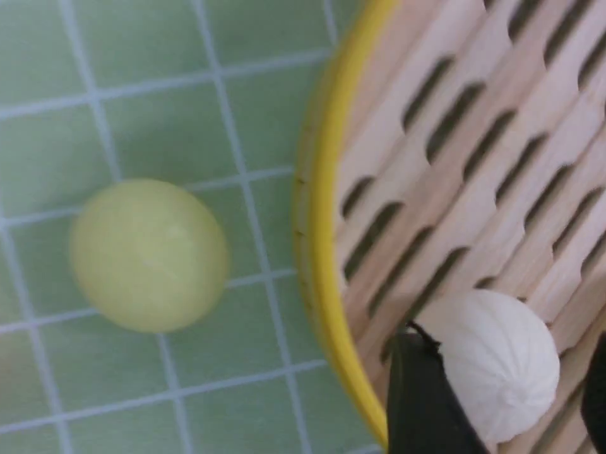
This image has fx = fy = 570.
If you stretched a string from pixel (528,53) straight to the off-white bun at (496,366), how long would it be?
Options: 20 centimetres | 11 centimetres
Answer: 11 centimetres
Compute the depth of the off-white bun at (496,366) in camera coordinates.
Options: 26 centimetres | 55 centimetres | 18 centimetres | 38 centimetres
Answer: 18 centimetres
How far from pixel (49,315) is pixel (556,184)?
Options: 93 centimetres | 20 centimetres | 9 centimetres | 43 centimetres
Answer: 20 centimetres
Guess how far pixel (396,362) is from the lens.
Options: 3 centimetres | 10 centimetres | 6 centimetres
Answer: 10 centimetres
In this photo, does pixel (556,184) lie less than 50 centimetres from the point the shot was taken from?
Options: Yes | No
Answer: Yes
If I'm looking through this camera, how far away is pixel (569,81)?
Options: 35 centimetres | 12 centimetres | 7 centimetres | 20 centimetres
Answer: 20 centimetres
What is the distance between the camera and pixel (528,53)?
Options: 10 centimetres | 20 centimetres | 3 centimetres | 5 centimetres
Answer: 20 centimetres
